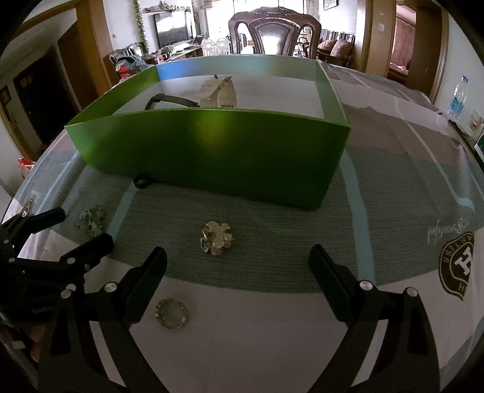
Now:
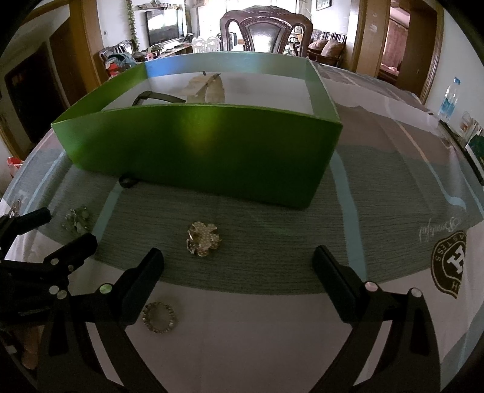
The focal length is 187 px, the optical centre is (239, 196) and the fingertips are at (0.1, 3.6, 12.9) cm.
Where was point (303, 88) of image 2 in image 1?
[314, 90]
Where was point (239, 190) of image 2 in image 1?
[252, 191]
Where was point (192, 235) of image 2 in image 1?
[206, 234]
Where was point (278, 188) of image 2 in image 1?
[290, 189]
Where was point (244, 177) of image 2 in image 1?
[257, 178]
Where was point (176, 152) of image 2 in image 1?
[192, 154]
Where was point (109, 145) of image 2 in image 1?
[125, 146]
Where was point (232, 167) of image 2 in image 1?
[246, 169]
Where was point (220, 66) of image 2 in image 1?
[231, 68]
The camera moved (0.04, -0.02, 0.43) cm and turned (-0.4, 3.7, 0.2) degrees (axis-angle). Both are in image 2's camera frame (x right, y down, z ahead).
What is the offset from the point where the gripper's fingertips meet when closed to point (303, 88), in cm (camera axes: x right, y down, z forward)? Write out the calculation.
In image 1: (314, 90)
Lens distortion: too large to triangulate
Estimated depth ~ 21.2 cm
Right of the camera ~ 8.8 cm
Down from the camera ~ -14.8 cm
Offset = (right, down, depth) - fingertips = (8.8, -14.8, 21.2) - (0.1, 3.6, 12.9) = (8.7, -18.4, 8.3) cm
Between the fingers? no
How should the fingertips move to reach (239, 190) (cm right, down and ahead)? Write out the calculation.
In image 1: (252, 191)
Lens distortion: small
Without the rotation = (252, 191) rotated by (0.4, -3.7, -0.2) degrees = (240, 190)
Parallax in x = 240 - 239 = 1 px, too small to triangulate
Estimated depth ~ 13.3 cm
Right of the camera = (x - centre x) * depth / focal length = (239 - 239) * 13.3 / 187 = 0.0 cm
Down from the camera = (y - centre y) * depth / focal length = (190 - 196) * 13.3 / 187 = -0.4 cm
Offset = (right, down, depth) - fingertips = (0.0, -0.4, 13.3) - (0.1, 3.6, 12.9) = (-0.1, -4.0, 0.4) cm
Between the fingers? no
